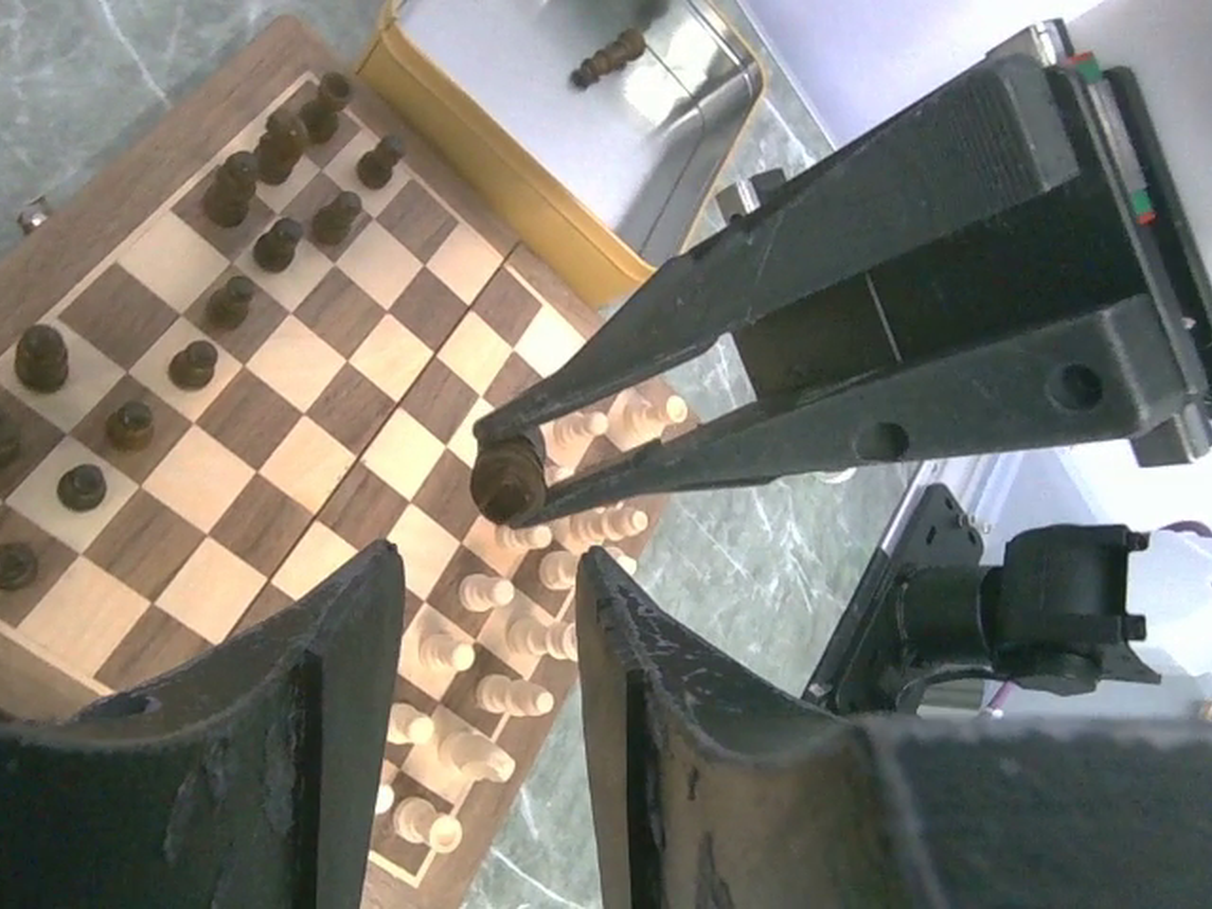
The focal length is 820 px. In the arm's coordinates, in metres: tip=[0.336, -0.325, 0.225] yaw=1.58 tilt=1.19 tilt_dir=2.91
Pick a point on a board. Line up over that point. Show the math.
Board: at (302, 463)
Spot straight below the gripper: (245, 602)
Gap right in the picture ≈ 0.017 m
Gap up in the picture ≈ 0.056 m
Picture right, in the arm's axes = (cos(yaw), sin(yaw)) = (cos(1.58), sin(1.58)) = (-0.009, 1.000)
Picture up, in the arm's axes = (-sin(yaw), cos(yaw)) = (-1.000, -0.009)
Move = gap right * picture right + gap up * picture up = 0.017 * (-0.009, 1.000) + 0.056 * (-1.000, -0.009) = (-0.056, 0.016) m
New position = tip + move = (0.336, -0.325) + (-0.056, 0.016) = (0.280, -0.309) m
Distance to move = sqrt((-0.056)^2 + 0.016^2) = 0.058 m
Already lined up (within 0.02 m)? 0.058 >= 0.02, so no
